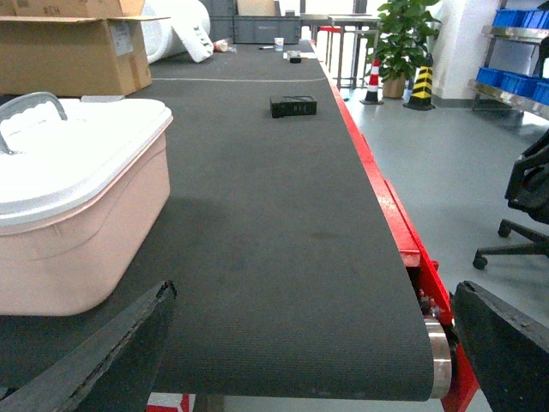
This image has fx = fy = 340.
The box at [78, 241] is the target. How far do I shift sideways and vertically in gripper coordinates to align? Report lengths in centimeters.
19.6 cm left / 10.8 cm down
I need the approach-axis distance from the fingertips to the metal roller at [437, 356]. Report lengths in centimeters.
about 15.2 cm
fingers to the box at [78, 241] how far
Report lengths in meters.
about 0.286 m
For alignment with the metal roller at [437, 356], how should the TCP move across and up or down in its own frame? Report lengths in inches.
5.8 in right / 9.0 in down
